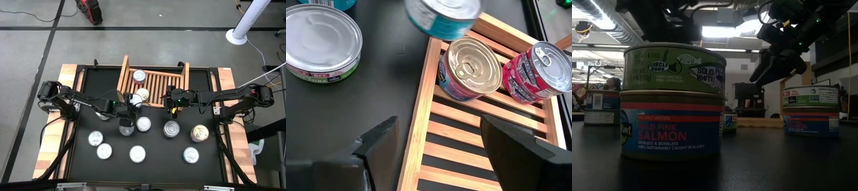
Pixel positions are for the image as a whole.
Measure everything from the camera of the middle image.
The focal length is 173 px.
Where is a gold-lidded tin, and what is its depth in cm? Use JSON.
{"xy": [469, 67], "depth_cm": 23.4}
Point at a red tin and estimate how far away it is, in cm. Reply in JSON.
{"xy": [541, 69], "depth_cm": 25.3}
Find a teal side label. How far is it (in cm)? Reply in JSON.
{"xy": [452, 26], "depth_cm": 18.7}
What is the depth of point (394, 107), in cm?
22.3
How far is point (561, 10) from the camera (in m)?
2.455
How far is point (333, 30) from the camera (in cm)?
19.2
